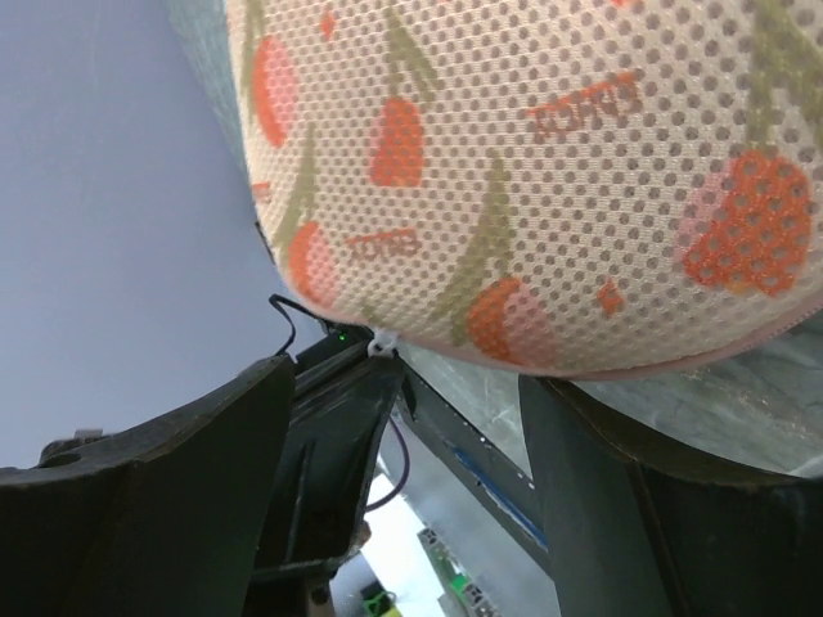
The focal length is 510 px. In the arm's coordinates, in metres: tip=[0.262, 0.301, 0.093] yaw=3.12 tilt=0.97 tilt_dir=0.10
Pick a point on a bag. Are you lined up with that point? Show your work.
Bag: pixel (538, 187)
Where the gripper would land if lowered straight down: (592, 253)
Offset right in the picture ≈ 0.009 m, ignoring height (the point only appears left of the landing spot because of the viewpoint)
Offset up in the picture ≈ 0.062 m
Picture right, in the arm's axes = (cos(yaw), sin(yaw)) = (cos(3.12), sin(3.12)) = (-1.000, 0.022)
Picture up, in the arm's axes = (-sin(yaw), cos(yaw)) = (-0.022, -1.000)
Move = offset right · picture right + offset up · picture up = 0.009 · (-1.000, 0.022) + 0.062 · (-0.022, -1.000) = (-0.010, -0.062) m
Target = tip + move = (0.262, 0.301) + (-0.010, -0.062) = (0.252, 0.239) m
Length of the move = √((-0.010)² + (-0.062)²) = 0.063 m
Lined up (within 0.02 m)? 0.063 ≥ 0.02, so no
